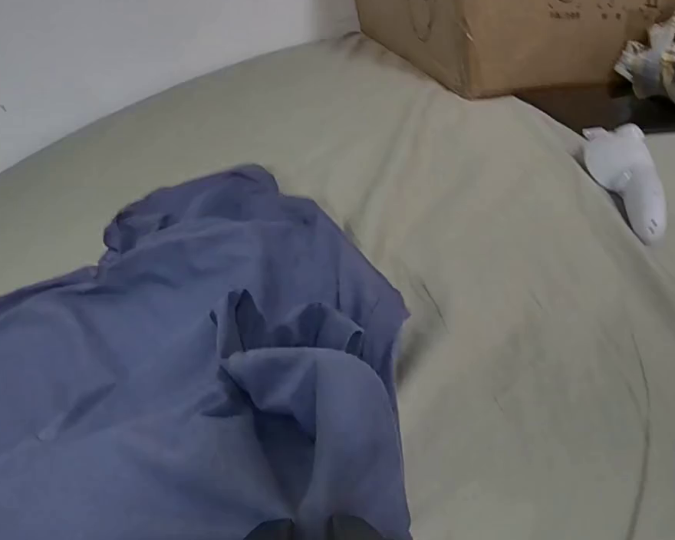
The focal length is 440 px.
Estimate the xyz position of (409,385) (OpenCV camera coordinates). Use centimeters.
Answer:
(4.0, 6.2, 23.0)

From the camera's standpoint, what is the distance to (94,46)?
866mm

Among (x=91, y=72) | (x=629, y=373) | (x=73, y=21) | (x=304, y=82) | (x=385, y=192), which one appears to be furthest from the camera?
(x=91, y=72)

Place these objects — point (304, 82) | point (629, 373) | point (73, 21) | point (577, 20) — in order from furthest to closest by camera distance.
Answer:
point (73, 21), point (304, 82), point (577, 20), point (629, 373)

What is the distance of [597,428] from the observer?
187 mm

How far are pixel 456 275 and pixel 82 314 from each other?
0.970 feet

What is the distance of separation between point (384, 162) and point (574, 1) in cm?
36.3

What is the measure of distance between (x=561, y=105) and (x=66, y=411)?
1.979 feet

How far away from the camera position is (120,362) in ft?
0.918

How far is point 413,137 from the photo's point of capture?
0.454 metres

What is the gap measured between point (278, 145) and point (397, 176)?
176 mm

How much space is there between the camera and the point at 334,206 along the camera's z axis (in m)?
0.377

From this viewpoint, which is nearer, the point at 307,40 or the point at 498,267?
the point at 498,267

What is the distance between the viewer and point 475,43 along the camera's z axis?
48.5cm

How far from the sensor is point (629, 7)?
454mm

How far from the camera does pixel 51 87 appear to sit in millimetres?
891

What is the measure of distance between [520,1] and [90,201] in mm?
613

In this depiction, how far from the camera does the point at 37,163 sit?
0.844 metres

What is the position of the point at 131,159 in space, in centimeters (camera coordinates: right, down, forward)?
(-31.1, -17.7, 61.3)

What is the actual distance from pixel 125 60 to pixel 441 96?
2.595ft

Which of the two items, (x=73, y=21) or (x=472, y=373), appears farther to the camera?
(x=73, y=21)

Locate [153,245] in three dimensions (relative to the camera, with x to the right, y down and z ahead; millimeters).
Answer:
(-149, -23, 335)

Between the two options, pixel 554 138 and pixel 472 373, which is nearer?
pixel 472 373
